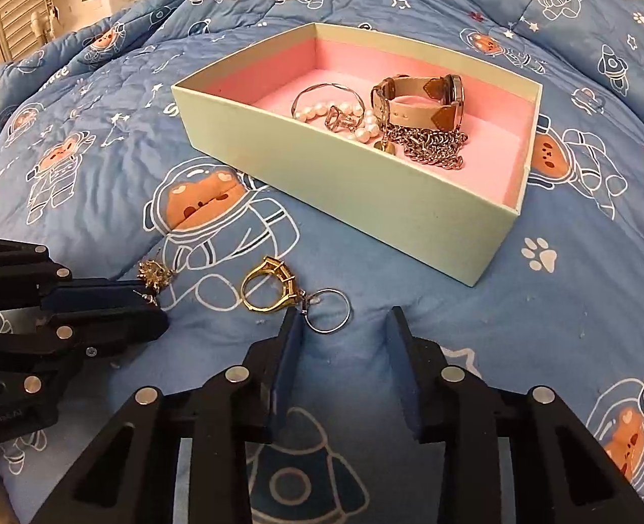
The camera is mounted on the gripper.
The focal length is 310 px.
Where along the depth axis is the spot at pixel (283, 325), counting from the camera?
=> 4.2 inches
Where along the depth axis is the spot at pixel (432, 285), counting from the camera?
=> 5.0 inches
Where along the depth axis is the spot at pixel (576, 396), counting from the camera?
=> 3.5 inches
